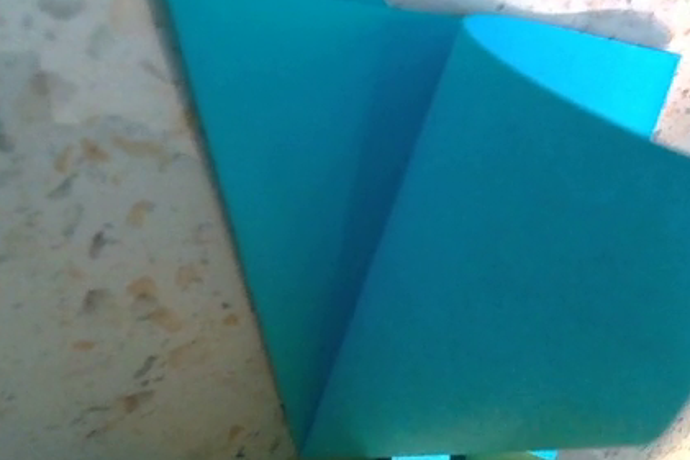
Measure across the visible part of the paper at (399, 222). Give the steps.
Physical size: about 5.3 cm
Opposite edges: (287, 415), (517, 20)
Size in pixels = sqrt((517 - 287)^2 + (415 - 20)^2) = 457 px
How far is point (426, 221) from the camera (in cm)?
6.3
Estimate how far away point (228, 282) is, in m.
0.063
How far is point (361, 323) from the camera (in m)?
0.070
